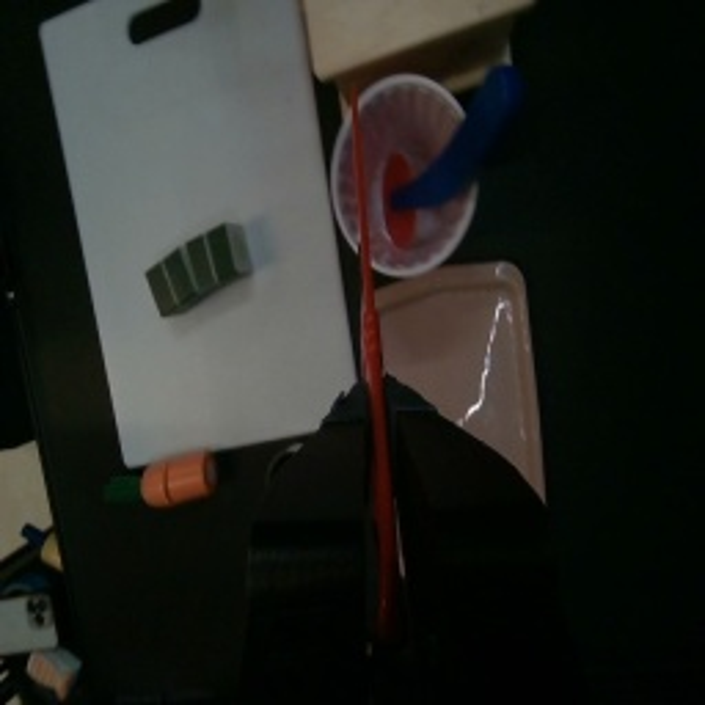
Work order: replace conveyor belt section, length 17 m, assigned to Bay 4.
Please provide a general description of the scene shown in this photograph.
A black gripper holds a thin red implement above a dark table. A white board bearing a green segmented object lies on the left, with an orange and green object just below it. To the right are a white cup containing a blue-handled item, a pinkish tray and part of a beige object.
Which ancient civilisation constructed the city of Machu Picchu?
The Inca civilisation
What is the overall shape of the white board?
Rectangular
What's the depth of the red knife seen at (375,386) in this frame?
125 millimeters
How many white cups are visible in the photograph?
One cup
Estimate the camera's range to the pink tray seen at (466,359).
401 millimeters
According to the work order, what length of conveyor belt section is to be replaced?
The conveyor belt section to be replaced is 17 m long.
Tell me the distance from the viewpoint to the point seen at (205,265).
398 millimeters
